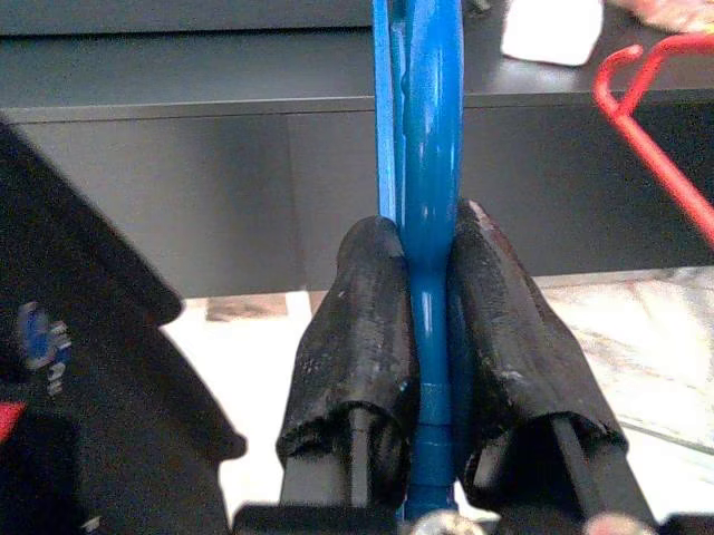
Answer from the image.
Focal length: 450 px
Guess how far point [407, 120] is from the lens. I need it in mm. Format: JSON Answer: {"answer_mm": 70}
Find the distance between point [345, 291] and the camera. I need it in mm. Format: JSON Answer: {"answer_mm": 68}
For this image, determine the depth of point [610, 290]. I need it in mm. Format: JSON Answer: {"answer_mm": 1058}
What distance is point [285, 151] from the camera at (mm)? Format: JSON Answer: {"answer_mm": 486}
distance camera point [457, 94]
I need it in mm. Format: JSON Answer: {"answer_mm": 69}
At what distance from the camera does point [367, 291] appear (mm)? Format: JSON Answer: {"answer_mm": 66}
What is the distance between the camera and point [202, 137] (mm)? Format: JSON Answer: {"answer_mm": 463}
